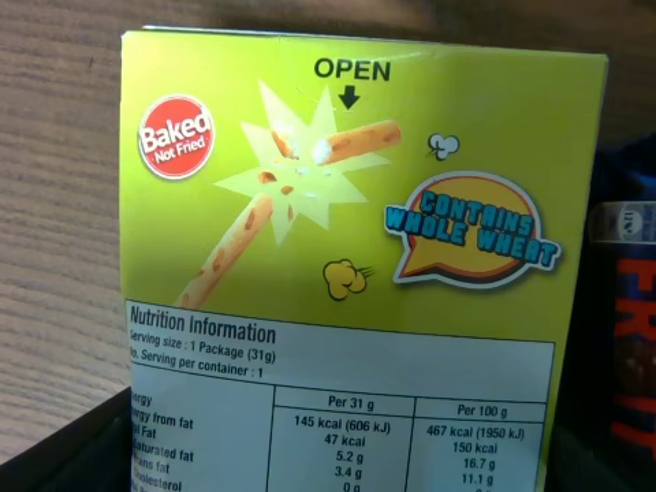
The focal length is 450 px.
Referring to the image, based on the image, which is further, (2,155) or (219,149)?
(2,155)

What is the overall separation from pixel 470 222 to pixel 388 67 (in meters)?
0.03

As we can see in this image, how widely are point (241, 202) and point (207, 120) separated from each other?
1.4 cm

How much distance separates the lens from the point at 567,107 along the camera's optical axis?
0.222 feet

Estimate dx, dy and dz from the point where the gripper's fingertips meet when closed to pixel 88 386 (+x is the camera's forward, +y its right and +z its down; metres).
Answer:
(0.016, -0.060, 0.001)

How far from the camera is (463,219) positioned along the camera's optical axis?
70 millimetres

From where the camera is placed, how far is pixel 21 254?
111mm

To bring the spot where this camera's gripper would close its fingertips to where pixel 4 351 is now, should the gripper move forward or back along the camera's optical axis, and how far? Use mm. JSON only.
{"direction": "forward", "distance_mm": 18}

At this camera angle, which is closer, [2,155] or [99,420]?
[99,420]

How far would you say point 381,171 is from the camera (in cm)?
7.1

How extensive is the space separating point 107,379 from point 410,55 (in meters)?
0.10

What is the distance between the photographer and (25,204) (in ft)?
0.36

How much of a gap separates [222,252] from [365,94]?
3.4 cm

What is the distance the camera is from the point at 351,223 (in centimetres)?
7.2

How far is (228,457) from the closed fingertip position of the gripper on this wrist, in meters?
0.03

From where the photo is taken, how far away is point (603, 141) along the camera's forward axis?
9.1 cm

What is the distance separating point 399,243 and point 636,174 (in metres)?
0.04

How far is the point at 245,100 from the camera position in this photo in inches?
2.80

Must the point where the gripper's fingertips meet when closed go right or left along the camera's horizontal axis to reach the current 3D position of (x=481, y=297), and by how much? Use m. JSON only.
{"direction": "right", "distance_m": 0.024}

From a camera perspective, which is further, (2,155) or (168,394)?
(2,155)

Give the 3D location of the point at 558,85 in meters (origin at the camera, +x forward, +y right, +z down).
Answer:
(0.067, 0.036, -0.025)

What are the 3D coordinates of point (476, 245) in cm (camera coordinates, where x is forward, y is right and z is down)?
(7.1, 2.4, 0.0)

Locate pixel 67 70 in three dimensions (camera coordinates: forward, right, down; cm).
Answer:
(10.5, -6.2, -4.2)

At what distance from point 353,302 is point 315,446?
0.99 inches

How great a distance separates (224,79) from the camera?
2.79 inches
